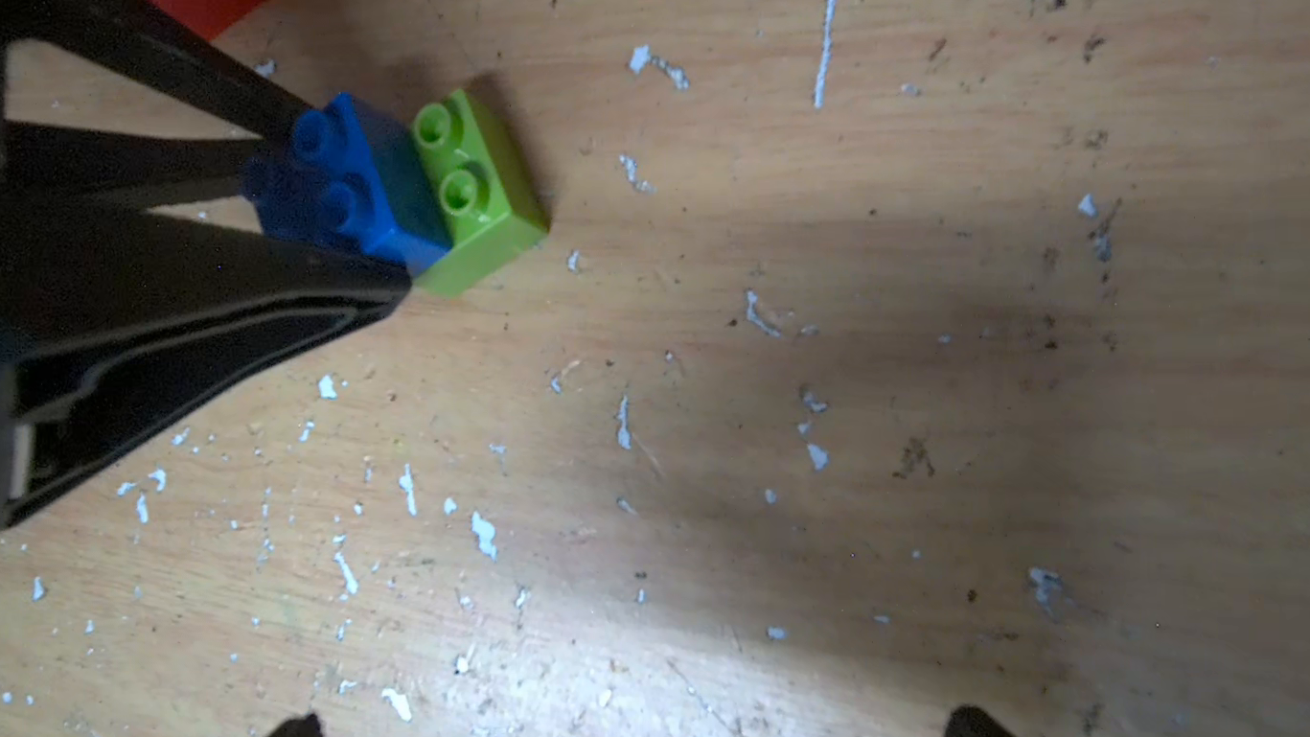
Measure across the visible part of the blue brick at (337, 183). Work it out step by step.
Real span ≈ 3.2 cm
Opposite edges: (302, 116), (376, 257)
Apparent span = √((376 - 302)² + (257 - 116)²) = 159 px
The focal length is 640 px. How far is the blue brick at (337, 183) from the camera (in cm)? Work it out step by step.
Distance = focal length · real span / apparent span = 640 · 3.2 / 159 = 12.9 cm
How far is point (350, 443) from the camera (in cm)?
17.7
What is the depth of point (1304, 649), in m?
0.108
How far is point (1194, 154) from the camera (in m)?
0.116
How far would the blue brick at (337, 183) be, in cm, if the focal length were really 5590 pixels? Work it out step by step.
Distance = focal length · real span / apparent span = 5590 · 3.2 / 159 = 112.5 cm
